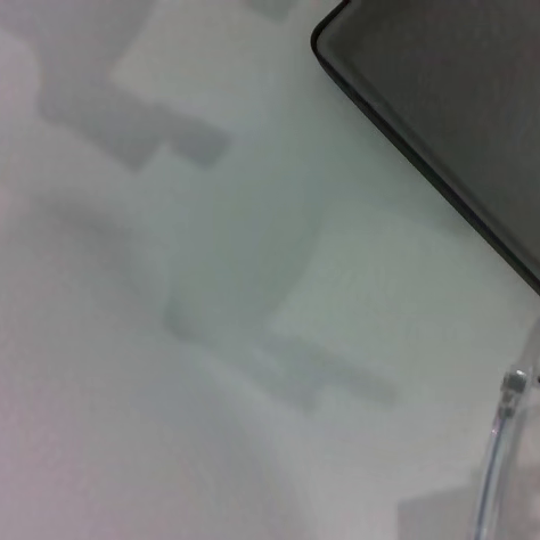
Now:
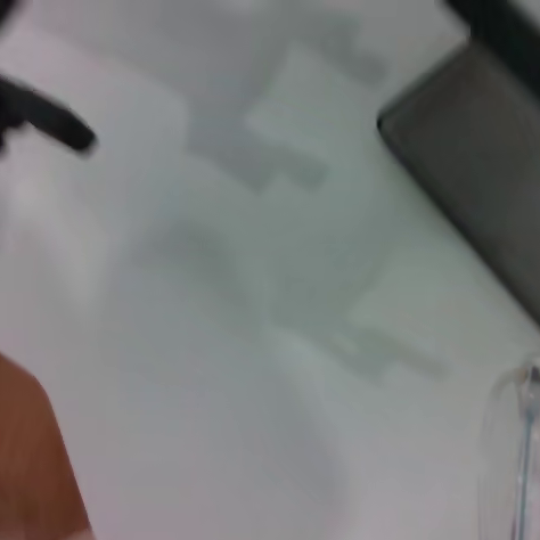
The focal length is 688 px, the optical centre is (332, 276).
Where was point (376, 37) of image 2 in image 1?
out of view
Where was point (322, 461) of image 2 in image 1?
[284, 512]
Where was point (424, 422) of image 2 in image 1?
[413, 452]
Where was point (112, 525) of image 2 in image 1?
out of view
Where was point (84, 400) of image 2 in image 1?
out of view
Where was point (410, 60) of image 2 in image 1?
out of view
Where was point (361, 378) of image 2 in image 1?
[325, 399]
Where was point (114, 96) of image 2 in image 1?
out of view
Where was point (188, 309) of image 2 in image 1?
[87, 319]
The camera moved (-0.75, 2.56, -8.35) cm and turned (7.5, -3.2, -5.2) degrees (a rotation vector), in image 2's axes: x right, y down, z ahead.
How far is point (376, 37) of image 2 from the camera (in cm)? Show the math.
Same point in image 1: out of view, so can't triangulate
Depth ~ 34.5 cm
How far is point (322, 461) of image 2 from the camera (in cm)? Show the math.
Same point in image 1: (284, 512)
Lens distortion: small
With the camera's turn undone = (284, 512) rotated by (-7.5, 3.2, 5.2) degrees = (294, 613)
Disparity in y = 613 - 461 = 152 px
Pixels from centre = 613 - 276 = 337 px
Depth = (focal length * move down - pixels from centre * move ahead) / disparity = (688 * 2.56 - 337 * (-8.35)) / 152 = (1761.28 - (-2813.95)) / 152 = 4575.23 / 152 = 30.1 cm
